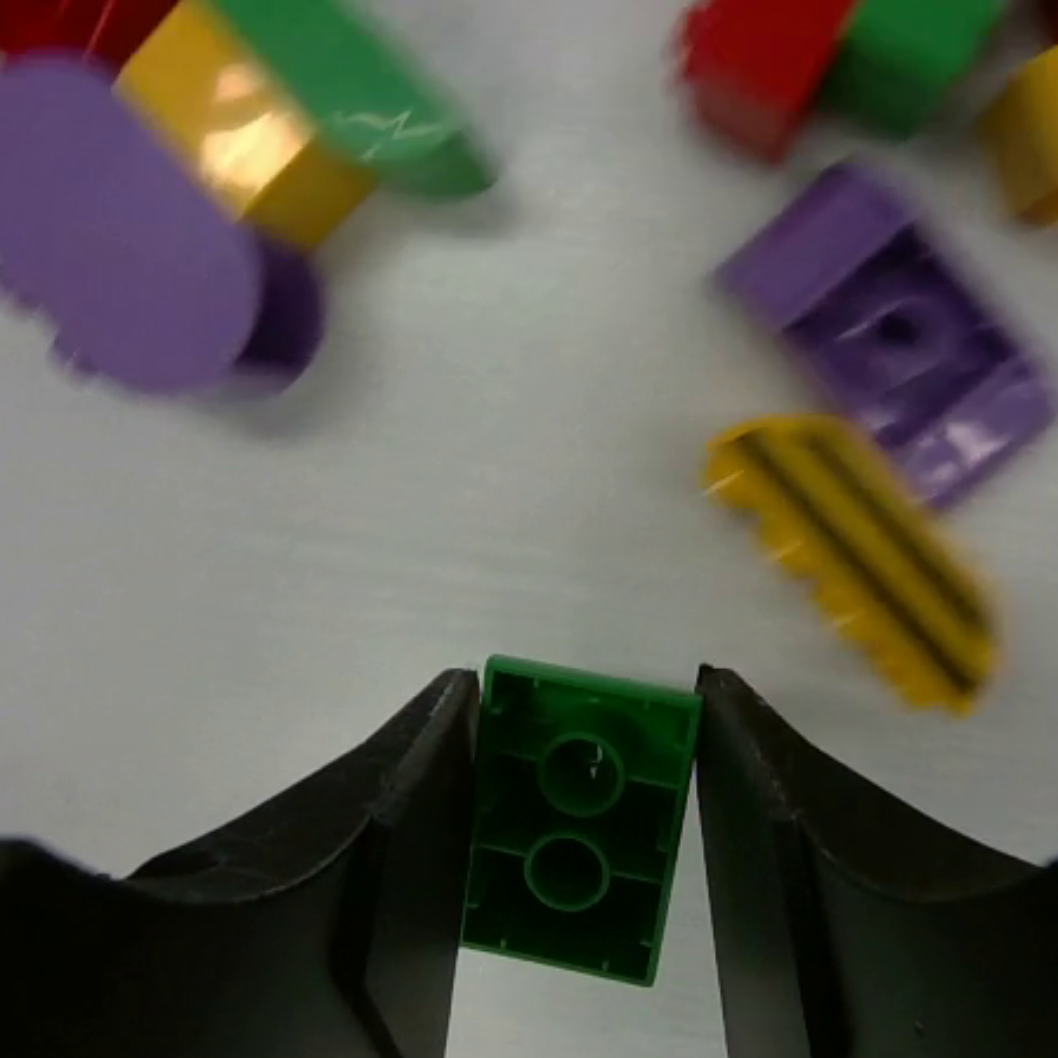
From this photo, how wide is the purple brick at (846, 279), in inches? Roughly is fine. About 1 in
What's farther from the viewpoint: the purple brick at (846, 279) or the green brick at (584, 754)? The purple brick
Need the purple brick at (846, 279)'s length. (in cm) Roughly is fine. About 6 cm
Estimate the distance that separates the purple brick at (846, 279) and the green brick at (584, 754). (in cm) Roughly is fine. About 9 cm
